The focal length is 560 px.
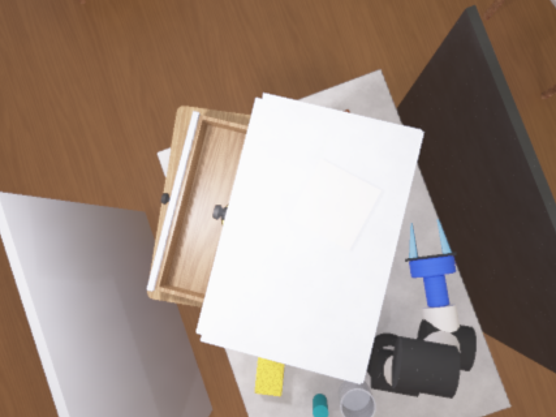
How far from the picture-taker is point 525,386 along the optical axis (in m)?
2.107

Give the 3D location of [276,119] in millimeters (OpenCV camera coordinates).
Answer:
(-3, -145, 900)

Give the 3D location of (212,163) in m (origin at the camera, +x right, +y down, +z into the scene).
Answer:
(-0.150, -0.103, 1.269)

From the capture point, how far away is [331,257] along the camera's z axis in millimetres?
885

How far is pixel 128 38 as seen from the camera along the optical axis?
2.255 meters

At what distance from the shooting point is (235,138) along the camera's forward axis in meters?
1.268

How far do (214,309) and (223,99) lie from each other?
146.2 cm

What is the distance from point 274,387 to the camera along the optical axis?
121.1 centimetres

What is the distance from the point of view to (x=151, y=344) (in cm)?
175.6

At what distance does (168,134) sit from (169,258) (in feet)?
3.592

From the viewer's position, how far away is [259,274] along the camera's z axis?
89.0cm

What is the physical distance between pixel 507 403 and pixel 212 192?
0.792 meters

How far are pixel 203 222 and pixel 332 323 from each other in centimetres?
48.4

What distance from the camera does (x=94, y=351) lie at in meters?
1.348

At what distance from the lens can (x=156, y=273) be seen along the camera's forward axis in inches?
46.59

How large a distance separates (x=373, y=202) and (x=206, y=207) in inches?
19.46

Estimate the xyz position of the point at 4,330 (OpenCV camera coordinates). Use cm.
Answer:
(-109.8, 48.8, 222.9)
